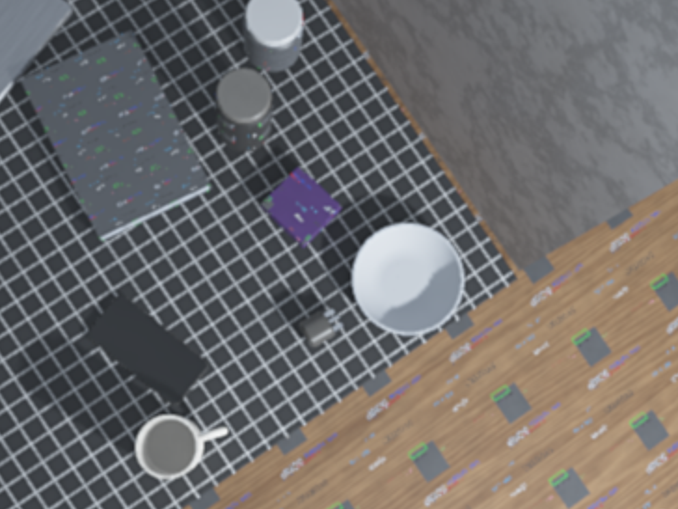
What's the camera depth reading for the phone near [148, 349]? Round it. 1.4 m
What's the camera depth reading for the book near [116, 135]? Round it. 1.4 m
What's the camera depth reading for the mug near [172, 446]? Round it. 1.4 m
What's the camera depth reading for the jar near [243, 109]? Round it. 1.3 m
